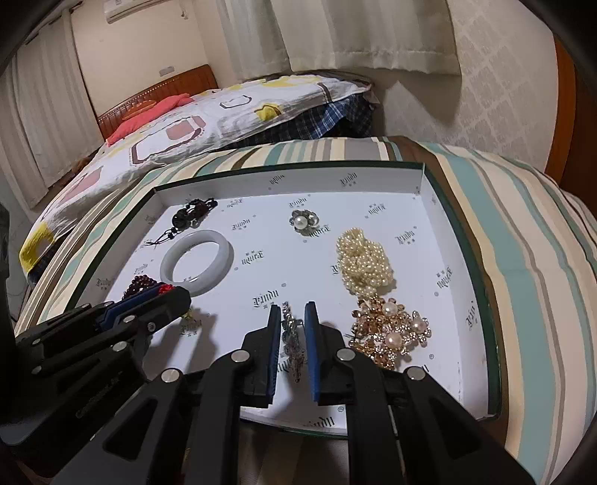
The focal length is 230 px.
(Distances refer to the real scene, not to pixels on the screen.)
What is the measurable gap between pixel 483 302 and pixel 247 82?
171.9 centimetres

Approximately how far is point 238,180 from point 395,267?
0.592ft

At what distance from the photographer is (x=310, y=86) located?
2.166ft

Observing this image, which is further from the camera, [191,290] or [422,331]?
[191,290]

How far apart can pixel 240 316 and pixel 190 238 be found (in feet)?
0.33

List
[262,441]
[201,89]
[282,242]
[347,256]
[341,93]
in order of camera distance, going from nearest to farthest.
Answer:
1. [262,441]
2. [347,256]
3. [282,242]
4. [341,93]
5. [201,89]

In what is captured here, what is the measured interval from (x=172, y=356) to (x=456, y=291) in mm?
197

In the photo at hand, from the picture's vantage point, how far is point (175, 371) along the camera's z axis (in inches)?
2.57

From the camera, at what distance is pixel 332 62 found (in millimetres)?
643

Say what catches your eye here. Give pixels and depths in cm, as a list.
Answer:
- small pearl flower brooch [304,222]: 18.4 cm

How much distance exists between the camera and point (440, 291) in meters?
0.13

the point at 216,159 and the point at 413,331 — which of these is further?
the point at 216,159

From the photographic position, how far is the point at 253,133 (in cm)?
61.8

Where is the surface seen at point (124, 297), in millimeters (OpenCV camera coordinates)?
(-154, 38, 167)

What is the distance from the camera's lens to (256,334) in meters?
0.09

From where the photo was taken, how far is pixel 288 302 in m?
0.15

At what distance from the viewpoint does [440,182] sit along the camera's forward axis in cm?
20.4

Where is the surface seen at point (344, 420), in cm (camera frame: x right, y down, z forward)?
(2.7, 8.5, 9.3)
